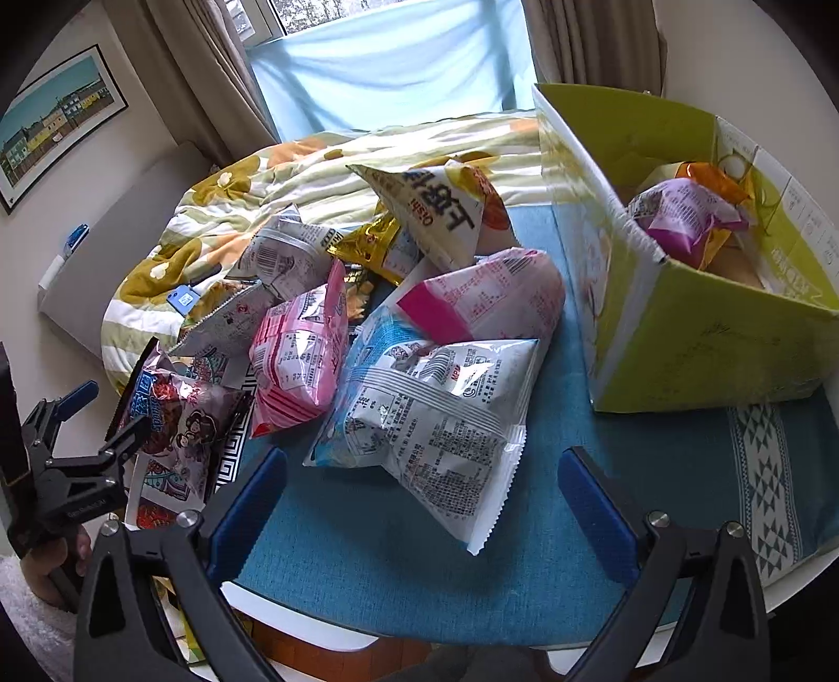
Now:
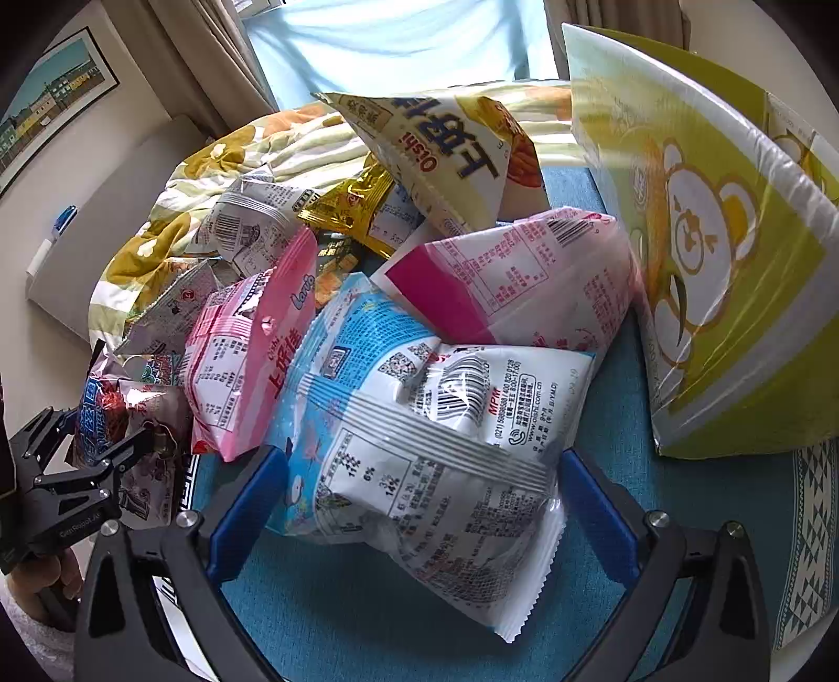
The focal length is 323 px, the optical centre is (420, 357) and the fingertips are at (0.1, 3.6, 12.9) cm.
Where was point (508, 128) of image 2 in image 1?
[482, 190]
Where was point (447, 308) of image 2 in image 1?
[440, 322]
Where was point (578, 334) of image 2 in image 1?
[529, 329]
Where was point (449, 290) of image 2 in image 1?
[441, 310]
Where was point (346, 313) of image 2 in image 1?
[374, 330]
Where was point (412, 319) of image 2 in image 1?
[416, 330]
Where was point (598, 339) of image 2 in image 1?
[543, 331]
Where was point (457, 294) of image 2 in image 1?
[447, 312]
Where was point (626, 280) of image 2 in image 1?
[557, 291]
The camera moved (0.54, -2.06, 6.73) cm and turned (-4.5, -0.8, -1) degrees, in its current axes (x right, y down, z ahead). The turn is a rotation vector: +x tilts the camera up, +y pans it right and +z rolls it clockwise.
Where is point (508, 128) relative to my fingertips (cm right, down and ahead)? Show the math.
In image 1: (482, 190)
Lens distortion: too large to triangulate
Depth by eye ~ 12.1 cm
Right of the camera ~ 4.2 cm
Down from the camera ~ -10.9 cm
From the fingertips = (right, down, depth) - fingertips = (4.2, -10.9, 12.1) - (0.1, 3.6, 12.9) = (4.1, -14.5, -0.8) cm
Between the fingers? no
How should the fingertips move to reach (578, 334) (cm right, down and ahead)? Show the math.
In image 1: (529, 329)
Lens distortion: too large to triangulate
Depth by eye ~ 11.2 cm
Right of the camera ~ 6.0 cm
Down from the camera ~ -0.9 cm
From the fingertips = (right, down, depth) - fingertips = (6.0, -0.9, 11.2) - (0.1, 3.6, 12.9) = (5.9, -4.5, -1.7) cm
Between the fingers? no
